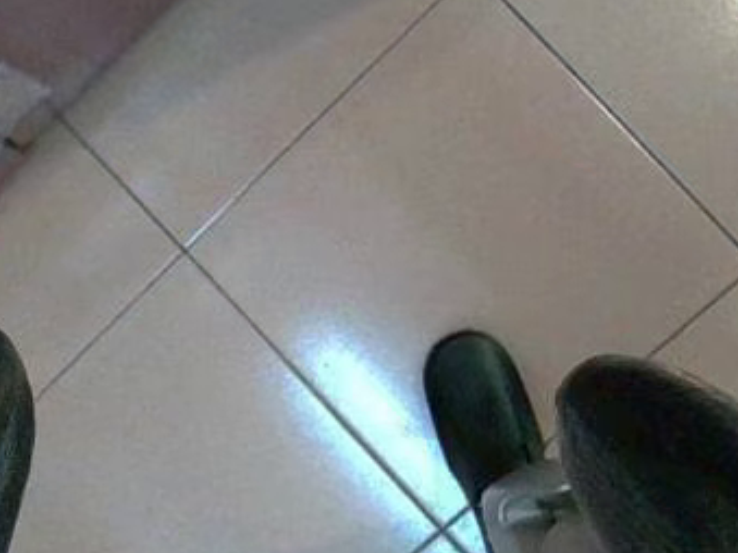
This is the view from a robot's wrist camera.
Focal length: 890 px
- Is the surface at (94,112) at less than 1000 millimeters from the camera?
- yes
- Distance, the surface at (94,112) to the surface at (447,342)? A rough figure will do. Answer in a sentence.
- The segment joining the surface at (94,112) and the surface at (447,342) has a length of 317 millimeters.
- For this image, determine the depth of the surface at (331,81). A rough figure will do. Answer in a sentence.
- From the lens, the surface at (331,81) is about 669 millimeters away.
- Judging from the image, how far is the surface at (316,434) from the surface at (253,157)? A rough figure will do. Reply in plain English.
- Straight-line distance, the surface at (316,434) to the surface at (253,157): 214 millimeters.
